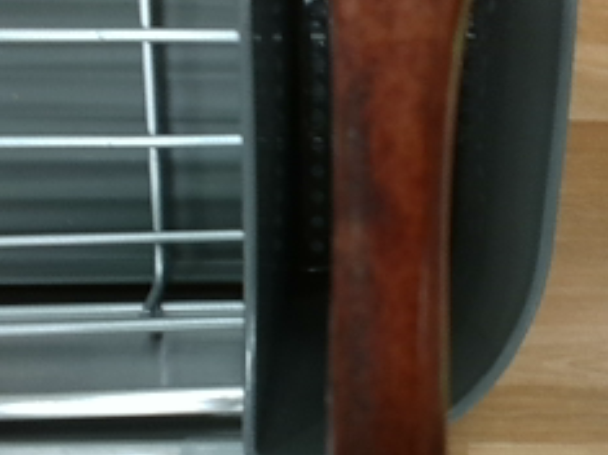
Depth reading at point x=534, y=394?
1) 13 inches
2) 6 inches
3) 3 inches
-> 1
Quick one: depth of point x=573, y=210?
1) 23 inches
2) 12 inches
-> 2
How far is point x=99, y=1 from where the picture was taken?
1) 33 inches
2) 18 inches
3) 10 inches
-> 3
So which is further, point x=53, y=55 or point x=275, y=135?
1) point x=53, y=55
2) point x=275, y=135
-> 1
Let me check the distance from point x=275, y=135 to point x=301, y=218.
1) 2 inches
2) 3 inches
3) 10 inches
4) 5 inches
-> 2
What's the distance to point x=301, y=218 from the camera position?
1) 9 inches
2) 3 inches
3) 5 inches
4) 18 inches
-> 1
